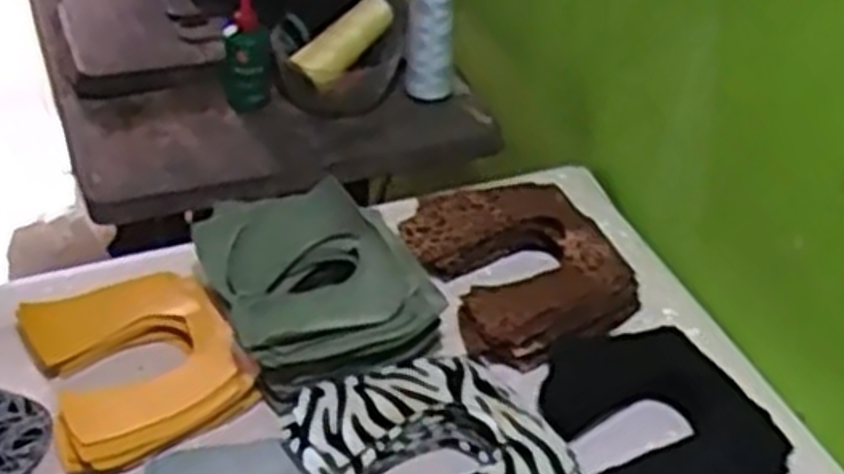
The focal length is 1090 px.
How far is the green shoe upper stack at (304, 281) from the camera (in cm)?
79.1
